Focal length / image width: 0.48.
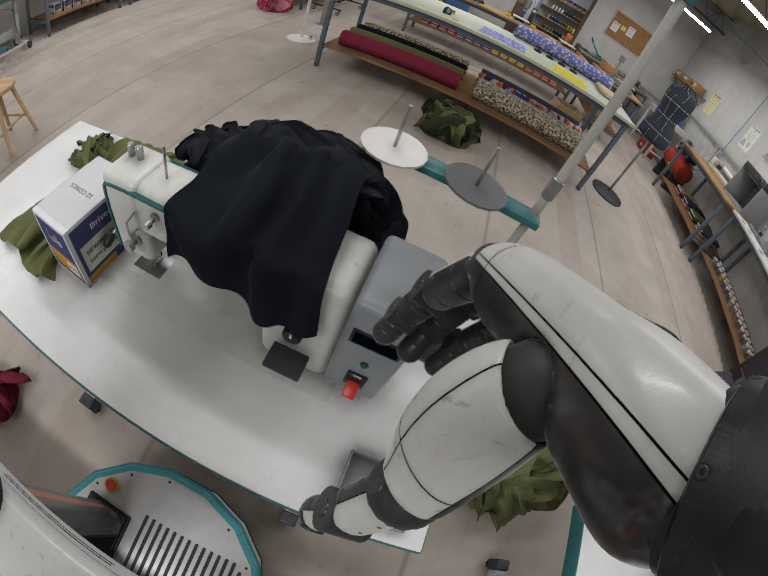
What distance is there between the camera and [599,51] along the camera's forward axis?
5.423 metres

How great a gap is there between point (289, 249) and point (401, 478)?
35.0 cm

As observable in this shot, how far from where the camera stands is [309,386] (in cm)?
58.6

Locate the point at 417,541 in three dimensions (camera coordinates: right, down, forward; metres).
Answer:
(0.052, 0.393, 0.484)

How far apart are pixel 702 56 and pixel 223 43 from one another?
8.048 meters

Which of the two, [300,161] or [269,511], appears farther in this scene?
[269,511]

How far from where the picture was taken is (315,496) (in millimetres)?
176

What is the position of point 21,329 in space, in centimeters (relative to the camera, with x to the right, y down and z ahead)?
(-65.9, 7.5, 44.6)

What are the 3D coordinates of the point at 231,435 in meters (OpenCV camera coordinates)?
(-0.230, 0.223, 0.501)

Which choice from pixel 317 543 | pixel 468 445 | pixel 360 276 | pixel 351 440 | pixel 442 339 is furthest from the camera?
pixel 317 543

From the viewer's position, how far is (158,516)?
0.729 metres

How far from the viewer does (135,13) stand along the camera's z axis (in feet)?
10.147

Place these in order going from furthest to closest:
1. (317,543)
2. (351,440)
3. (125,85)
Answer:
(125,85)
(317,543)
(351,440)

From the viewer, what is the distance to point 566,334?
0.091 meters

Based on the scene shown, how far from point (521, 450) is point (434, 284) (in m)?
0.124

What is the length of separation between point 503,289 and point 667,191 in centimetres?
632.5

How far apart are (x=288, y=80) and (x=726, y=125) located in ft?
20.061

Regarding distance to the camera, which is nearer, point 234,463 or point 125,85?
point 234,463

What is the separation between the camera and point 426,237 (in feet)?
6.639

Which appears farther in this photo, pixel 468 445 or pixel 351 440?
pixel 351 440

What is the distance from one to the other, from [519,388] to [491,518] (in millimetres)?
1381

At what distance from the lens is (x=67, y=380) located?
1.023 metres

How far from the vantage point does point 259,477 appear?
47.8 centimetres
